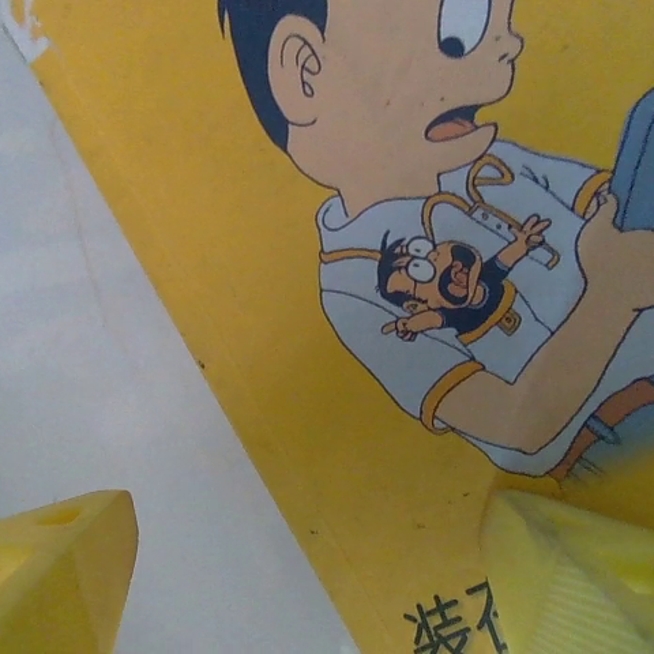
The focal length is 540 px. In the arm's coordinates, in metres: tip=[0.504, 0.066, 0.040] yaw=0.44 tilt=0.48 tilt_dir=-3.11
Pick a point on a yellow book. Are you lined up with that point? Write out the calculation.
Yellow book: at (269, 354)
Going straight down, the gripper lands at: (334, 489)
Gap right in the image: about -0.013 m
Gap up in the image: about 0.026 m
Image right, in the arm's axes = (cos(yaw), sin(yaw)) = (cos(0.44), sin(0.44)) = (0.905, 0.426)
Image up, in the arm's axes = (-sin(yaw), cos(yaw)) = (-0.426, 0.905)
Move = gap right * image right + gap up * image up = -0.013 * (0.905, 0.426) + 0.026 * (-0.426, 0.905) = (-0.023, 0.018) m
Target = tip + move = (0.504, 0.066) + (-0.023, 0.018) = (0.481, 0.084) m
Distance to move = sqrt((-0.023)^2 + 0.018^2) = 0.029 m
Lined up (within 0.02 m)? 0.029 >= 0.02, so no
